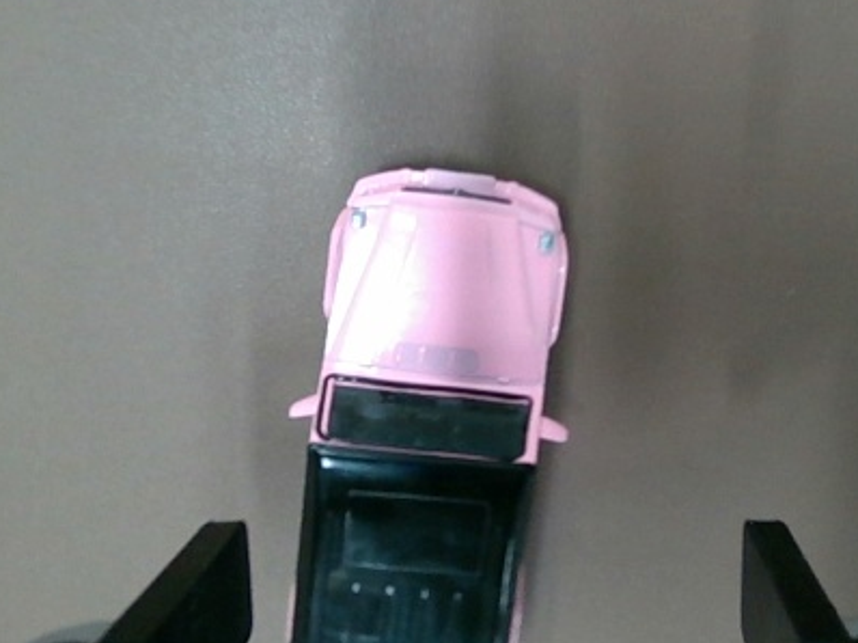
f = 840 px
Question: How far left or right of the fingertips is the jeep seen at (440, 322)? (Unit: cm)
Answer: Left 1.3 cm.

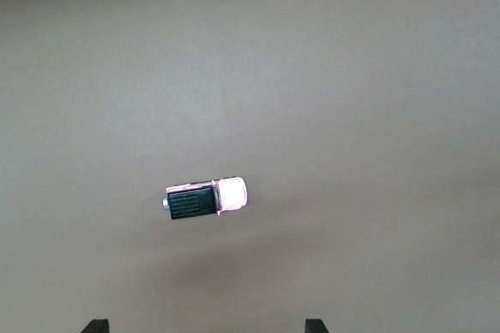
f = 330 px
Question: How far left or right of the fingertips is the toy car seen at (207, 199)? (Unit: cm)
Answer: Left 2.3 cm.

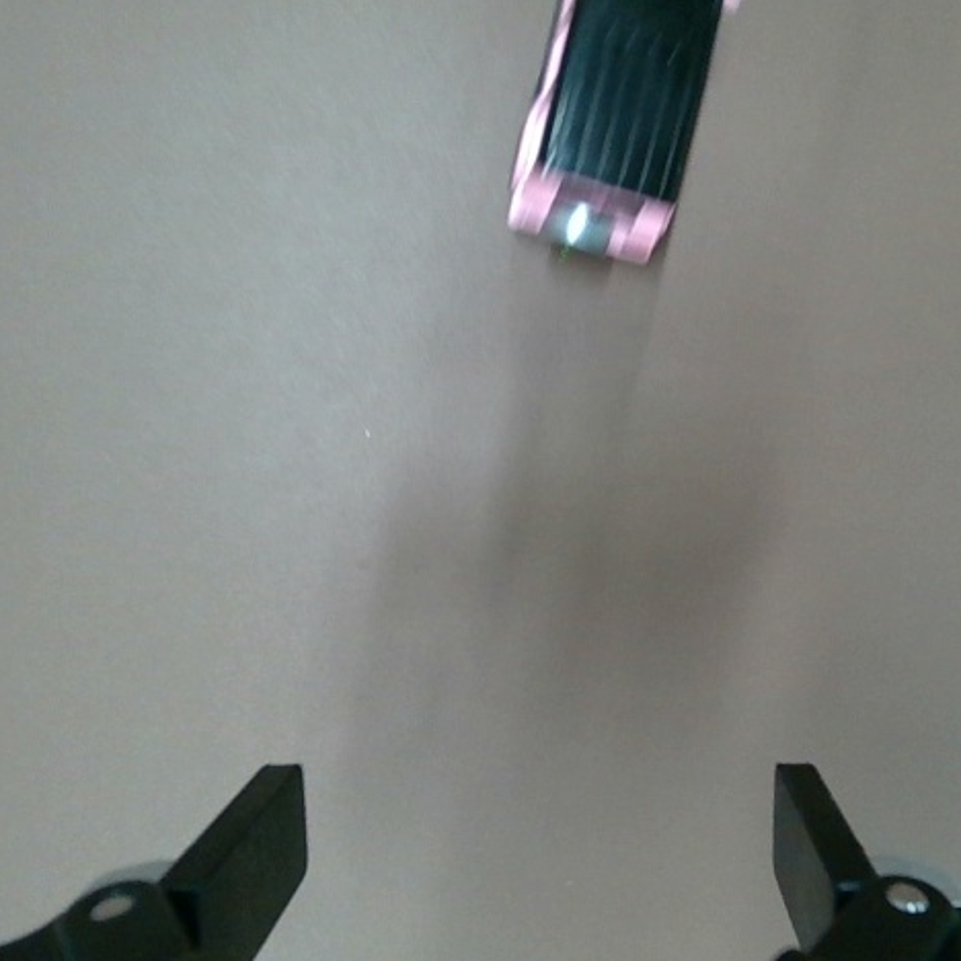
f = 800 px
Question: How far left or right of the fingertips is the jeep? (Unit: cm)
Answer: Right 2.0 cm.

